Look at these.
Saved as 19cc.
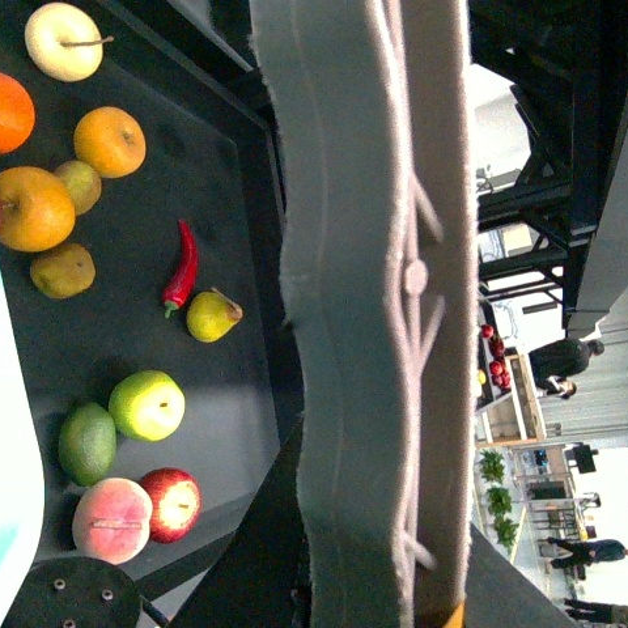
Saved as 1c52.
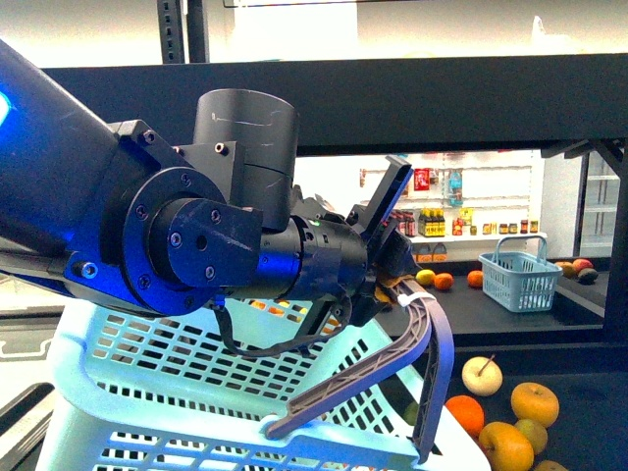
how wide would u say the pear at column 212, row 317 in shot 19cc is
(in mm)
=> 75
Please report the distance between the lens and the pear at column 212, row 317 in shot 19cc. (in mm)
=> 742
